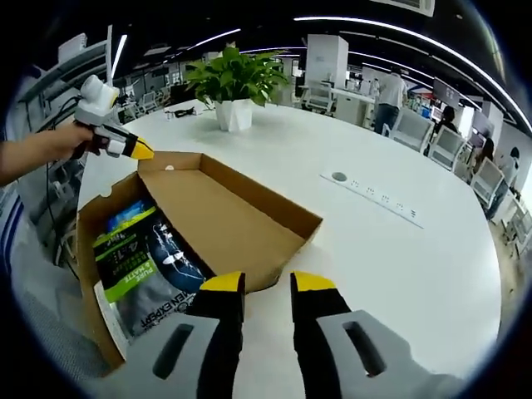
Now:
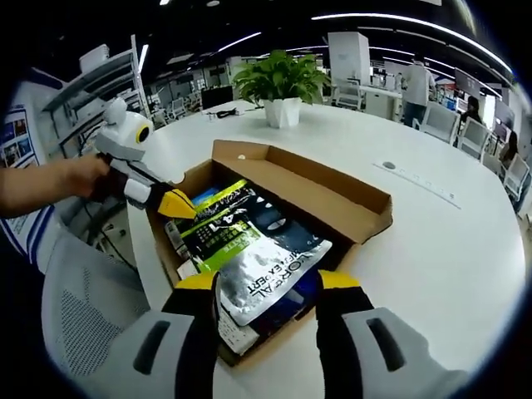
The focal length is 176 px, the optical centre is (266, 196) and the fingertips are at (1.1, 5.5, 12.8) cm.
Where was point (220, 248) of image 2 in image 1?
[122, 277]
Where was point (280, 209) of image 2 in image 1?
[177, 241]
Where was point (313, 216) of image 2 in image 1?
[199, 256]
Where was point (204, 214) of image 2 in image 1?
[115, 239]
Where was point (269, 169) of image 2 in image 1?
[194, 183]
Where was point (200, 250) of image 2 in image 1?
[106, 277]
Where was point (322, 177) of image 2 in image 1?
[252, 195]
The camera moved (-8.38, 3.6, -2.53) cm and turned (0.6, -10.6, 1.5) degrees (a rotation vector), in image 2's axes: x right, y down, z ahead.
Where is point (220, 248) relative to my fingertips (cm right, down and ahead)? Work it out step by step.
Same point in image 1: (122, 277)
Lens distortion: too large to triangulate
Depth ~ 17.7 cm
Right of the camera ~ -4.9 cm
Down from the camera ~ 5.5 cm
From the fingertips = (right, down, depth) - fingertips = (-4.9, 5.5, 17.7) - (1.1, 5.5, 12.8) = (-6.0, 0.0, 4.9) cm
Between the fingers? no
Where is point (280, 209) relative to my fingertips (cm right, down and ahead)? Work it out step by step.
Same point in image 1: (177, 241)
Lens distortion: too large to triangulate
Depth ~ 21.4 cm
Right of the camera = (x - centre x) * depth / focal length = (280 - 266) * 21.4 / 176 = 1.7 cm
Down from the camera = (y - centre y) * depth / focal length = (209 - 196) * 21.4 / 176 = 1.6 cm
From the fingertips = (right, down, depth) - fingertips = (1.7, 1.6, 21.4) - (1.1, 5.5, 12.8) = (0.6, -3.9, 8.6) cm
Between the fingers? no
